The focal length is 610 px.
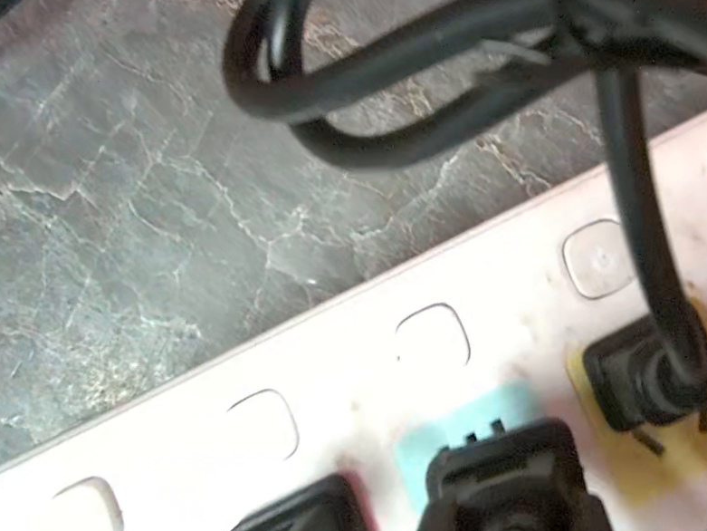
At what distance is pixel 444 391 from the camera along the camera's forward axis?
140 millimetres

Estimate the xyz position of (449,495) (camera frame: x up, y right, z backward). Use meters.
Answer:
(-0.034, 0.016, -0.101)

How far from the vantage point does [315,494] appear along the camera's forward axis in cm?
14.4

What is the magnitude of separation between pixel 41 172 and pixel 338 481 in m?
0.123

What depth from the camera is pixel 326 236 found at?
179 mm

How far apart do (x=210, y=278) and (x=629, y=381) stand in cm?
11.8

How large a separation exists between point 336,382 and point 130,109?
0.101 m

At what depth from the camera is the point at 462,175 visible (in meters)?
0.169

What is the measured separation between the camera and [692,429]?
12.5 cm

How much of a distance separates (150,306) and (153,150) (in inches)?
1.61

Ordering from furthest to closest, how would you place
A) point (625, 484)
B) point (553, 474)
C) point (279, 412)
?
point (279, 412) > point (625, 484) > point (553, 474)

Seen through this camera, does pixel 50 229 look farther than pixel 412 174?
Yes

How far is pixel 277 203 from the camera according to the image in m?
0.183

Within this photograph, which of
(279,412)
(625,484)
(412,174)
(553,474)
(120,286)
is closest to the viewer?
(553,474)

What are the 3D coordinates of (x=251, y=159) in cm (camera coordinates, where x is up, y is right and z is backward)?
(2.9, -2.7, -18.6)

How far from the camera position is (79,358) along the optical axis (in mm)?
198

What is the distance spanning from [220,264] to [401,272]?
0.064 meters

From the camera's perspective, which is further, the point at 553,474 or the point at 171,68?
the point at 171,68

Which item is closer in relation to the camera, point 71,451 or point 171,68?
point 71,451

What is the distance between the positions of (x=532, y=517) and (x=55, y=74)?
179 mm

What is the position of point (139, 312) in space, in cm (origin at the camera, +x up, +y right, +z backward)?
(-1.0, -5.5, -19.3)

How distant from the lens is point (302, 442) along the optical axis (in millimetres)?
148

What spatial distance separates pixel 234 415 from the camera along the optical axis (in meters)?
0.153
